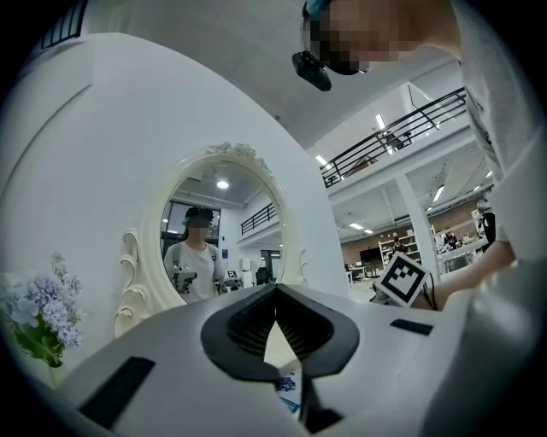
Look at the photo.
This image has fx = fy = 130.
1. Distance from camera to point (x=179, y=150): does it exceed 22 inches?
no
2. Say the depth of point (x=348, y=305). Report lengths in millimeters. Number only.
67
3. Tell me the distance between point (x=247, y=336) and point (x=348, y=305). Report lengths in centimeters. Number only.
6.9
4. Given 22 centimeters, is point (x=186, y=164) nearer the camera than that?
no
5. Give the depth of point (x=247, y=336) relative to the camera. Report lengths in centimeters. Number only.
6.7
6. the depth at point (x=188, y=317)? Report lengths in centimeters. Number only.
5.3
